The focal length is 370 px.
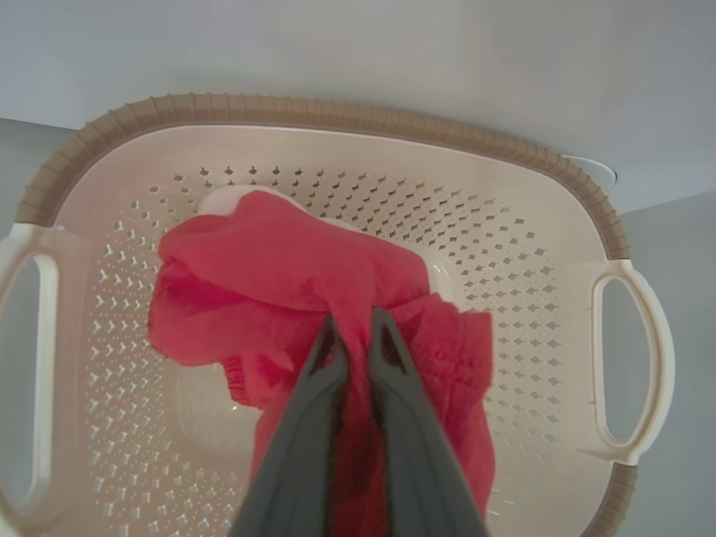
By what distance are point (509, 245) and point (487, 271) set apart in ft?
0.075

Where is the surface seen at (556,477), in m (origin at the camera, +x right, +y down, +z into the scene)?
(0.105, 0.110, 0.181)

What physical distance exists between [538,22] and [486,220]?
0.361 feet

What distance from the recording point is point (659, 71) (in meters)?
0.162

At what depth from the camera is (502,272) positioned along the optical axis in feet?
0.758

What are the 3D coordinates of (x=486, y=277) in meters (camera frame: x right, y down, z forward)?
(0.086, 0.007, 0.240)

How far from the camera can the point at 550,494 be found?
180mm

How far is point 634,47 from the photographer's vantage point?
151 mm

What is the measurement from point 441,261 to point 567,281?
3.59 inches

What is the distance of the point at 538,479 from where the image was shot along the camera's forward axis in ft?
0.615

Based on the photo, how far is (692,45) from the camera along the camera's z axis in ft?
0.473

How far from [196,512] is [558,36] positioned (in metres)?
0.290

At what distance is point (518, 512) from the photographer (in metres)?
0.183

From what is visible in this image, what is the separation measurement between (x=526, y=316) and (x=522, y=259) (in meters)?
0.035

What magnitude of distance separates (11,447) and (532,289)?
0.301 m

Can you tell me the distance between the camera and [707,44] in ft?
0.467

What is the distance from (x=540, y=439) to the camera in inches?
7.69

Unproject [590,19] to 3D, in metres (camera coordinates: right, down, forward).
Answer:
(0.091, -0.098, 0.141)

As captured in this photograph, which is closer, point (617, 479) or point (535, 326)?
point (617, 479)

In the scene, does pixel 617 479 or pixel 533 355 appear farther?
pixel 533 355
